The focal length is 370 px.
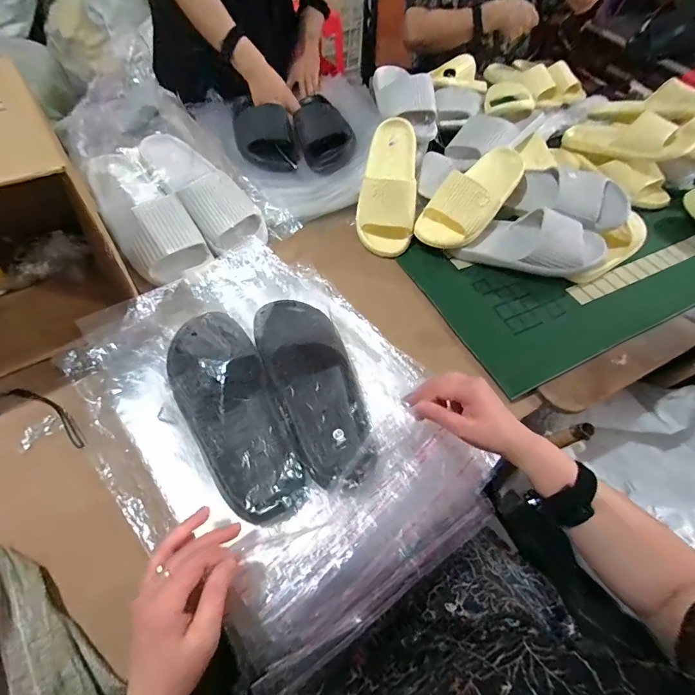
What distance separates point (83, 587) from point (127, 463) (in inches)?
4.88

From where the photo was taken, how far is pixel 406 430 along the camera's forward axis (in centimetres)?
47.9

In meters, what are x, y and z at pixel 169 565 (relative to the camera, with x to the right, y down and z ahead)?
(-0.158, 0.193, 0.329)

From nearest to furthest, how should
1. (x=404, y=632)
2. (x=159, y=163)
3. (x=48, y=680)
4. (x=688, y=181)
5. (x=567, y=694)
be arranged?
(x=567, y=694) < (x=48, y=680) < (x=404, y=632) < (x=159, y=163) < (x=688, y=181)

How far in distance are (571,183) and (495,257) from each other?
0.20m

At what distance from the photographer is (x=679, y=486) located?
2.530ft

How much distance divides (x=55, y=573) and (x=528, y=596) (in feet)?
1.91

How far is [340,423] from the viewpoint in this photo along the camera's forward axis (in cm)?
45.1

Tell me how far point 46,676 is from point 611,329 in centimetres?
93.1

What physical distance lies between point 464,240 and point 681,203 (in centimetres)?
62.8

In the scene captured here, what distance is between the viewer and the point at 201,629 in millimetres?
309

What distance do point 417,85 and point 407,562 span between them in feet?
2.97

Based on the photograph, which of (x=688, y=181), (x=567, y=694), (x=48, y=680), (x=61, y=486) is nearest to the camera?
(x=567, y=694)

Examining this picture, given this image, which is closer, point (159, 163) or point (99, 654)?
point (99, 654)

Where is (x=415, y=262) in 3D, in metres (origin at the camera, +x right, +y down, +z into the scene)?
(0.126, -0.159, 0.691)

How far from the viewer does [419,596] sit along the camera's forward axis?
1.651ft

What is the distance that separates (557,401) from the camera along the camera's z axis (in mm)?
537

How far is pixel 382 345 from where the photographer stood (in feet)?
1.83

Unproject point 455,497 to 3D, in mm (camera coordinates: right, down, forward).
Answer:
(132, 182, 450)

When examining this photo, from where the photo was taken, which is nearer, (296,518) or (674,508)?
(296,518)

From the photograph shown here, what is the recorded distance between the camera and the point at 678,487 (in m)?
0.77

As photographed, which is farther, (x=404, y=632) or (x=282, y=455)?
(x=404, y=632)

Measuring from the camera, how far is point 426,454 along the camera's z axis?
1.537ft
